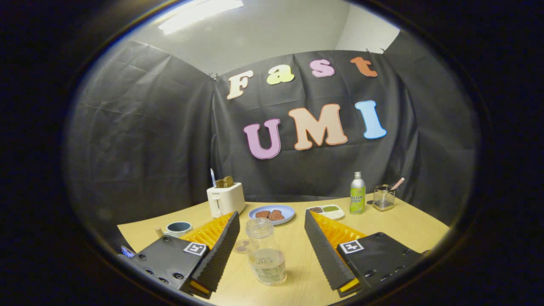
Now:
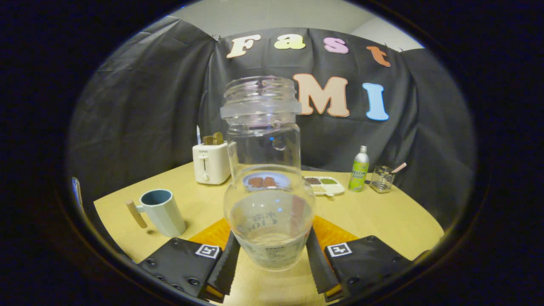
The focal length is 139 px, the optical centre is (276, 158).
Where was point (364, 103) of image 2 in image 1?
[360, 124]
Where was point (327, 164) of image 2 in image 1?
[335, 191]
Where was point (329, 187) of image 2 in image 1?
[330, 214]
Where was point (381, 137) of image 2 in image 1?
[382, 154]
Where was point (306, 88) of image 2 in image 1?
[302, 122]
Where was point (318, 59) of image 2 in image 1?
[308, 88]
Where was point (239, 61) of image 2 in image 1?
[239, 102]
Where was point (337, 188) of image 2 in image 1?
[337, 214]
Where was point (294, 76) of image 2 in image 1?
[289, 113]
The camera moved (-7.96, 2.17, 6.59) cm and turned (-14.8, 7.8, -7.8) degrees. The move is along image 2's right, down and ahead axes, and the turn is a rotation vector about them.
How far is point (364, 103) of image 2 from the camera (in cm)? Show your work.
Match in image 1: (360, 124)
Lens distortion: too large to triangulate
Depth by eye ≈ 68.0 cm
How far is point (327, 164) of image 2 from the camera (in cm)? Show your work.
Match in image 1: (335, 191)
Lens distortion: too large to triangulate
Depth by eye ≈ 82.6 cm
